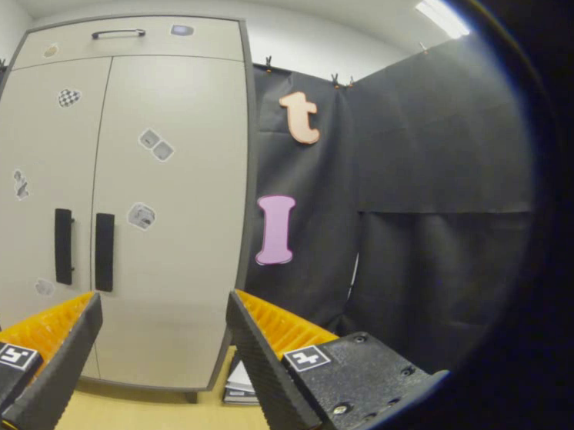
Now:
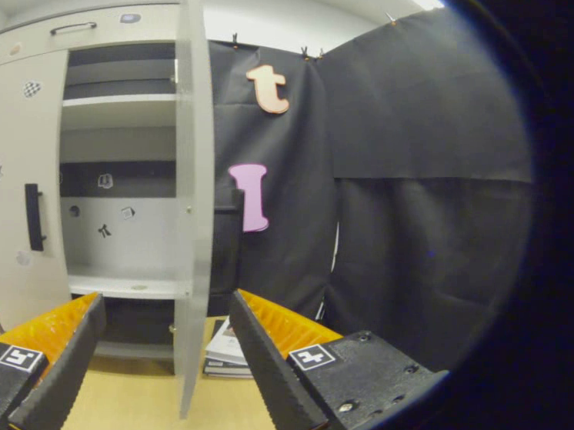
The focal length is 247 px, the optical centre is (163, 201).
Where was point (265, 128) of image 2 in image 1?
[295, 159]
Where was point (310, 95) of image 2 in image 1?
[339, 124]
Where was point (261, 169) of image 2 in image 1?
[290, 201]
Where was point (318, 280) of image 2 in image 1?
[333, 311]
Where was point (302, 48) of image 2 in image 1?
[333, 75]
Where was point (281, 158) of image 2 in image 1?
[309, 190]
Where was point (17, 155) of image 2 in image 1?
[48, 170]
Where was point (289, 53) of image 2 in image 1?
[321, 80]
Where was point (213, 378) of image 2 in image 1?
[232, 406]
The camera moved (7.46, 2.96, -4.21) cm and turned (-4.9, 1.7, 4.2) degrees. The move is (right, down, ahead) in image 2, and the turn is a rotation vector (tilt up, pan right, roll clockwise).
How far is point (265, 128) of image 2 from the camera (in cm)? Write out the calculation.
In image 1: (295, 159)
Lens distortion: too large to triangulate
Depth ≈ 95.6 cm
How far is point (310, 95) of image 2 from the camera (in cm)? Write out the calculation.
In image 1: (339, 124)
Lens distortion: too large to triangulate
Depth ≈ 93.2 cm
